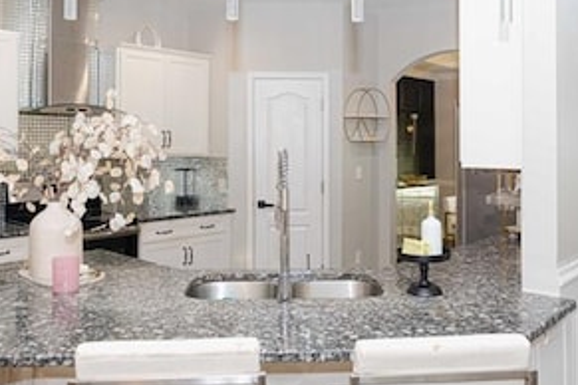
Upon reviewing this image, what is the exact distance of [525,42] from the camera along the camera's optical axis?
2240 mm

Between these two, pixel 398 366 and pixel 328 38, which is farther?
pixel 328 38

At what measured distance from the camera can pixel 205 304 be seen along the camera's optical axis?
2.17 meters

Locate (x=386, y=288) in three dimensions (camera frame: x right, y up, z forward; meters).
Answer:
(0.38, -0.36, 2.43)

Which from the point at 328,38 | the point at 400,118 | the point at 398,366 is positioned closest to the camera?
the point at 398,366

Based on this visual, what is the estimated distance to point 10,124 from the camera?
4317 millimetres

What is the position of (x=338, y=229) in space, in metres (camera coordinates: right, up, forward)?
(0.46, -0.32, 5.68)

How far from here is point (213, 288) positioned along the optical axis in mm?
2605

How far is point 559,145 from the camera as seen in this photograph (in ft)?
7.34

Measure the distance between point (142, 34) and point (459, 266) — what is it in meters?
3.90

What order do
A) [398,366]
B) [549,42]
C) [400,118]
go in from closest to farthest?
[398,366] < [549,42] < [400,118]

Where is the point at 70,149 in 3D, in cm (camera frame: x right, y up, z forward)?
(-82, 17, 233)

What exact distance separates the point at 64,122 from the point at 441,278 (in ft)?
11.7

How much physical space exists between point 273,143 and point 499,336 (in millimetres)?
4325

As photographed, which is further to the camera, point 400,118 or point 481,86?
point 400,118

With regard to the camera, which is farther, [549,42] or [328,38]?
[328,38]

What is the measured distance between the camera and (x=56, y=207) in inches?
96.8

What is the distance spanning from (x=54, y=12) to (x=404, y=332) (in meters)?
3.92

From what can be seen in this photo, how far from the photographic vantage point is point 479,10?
2.39 metres

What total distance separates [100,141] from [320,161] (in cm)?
351

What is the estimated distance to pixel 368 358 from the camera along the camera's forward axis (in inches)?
57.8

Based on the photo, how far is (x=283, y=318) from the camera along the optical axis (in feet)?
6.57

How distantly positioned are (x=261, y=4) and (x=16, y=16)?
81.9 inches
